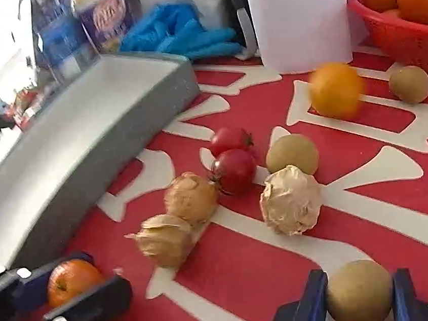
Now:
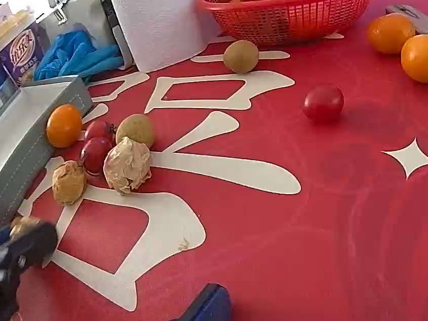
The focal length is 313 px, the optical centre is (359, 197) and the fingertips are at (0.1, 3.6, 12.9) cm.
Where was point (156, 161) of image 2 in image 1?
[323, 198]
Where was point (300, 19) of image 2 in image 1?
out of view
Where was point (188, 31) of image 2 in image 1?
[334, 34]
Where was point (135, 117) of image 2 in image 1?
[297, 139]
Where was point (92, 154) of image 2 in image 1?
[235, 172]
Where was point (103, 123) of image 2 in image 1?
[240, 131]
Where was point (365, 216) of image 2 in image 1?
out of view
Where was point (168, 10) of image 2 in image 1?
[314, 6]
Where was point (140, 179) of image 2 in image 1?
[313, 223]
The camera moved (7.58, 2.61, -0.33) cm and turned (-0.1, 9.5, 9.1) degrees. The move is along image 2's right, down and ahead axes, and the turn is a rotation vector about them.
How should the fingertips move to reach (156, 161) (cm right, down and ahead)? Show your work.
In image 1: (323, 198)
Lens distortion: too large to triangulate
Depth by eye ≈ 15.7 cm
Right of the camera ≈ -12.1 cm
Down from the camera ≈ -2.1 cm
Offset = (right, down, depth) - fingertips = (-12.1, -2.1, 15.7) - (0.1, 3.6, 12.9) = (-12.2, -5.7, 2.8) cm
If I closed now, would that point be between the fingertips? no
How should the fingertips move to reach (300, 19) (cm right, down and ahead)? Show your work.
In image 1: out of view, so can't triangulate
Depth by eye ≈ 19.9 cm
Right of the camera ≈ -4.4 cm
Down from the camera ≈ -13.0 cm
Offset = (right, down, depth) - fingertips = (-4.4, -13.0, 19.9) - (0.1, 3.6, 12.9) = (-4.5, -16.6, 7.0) cm
If I closed now, would that point be between the fingertips? no
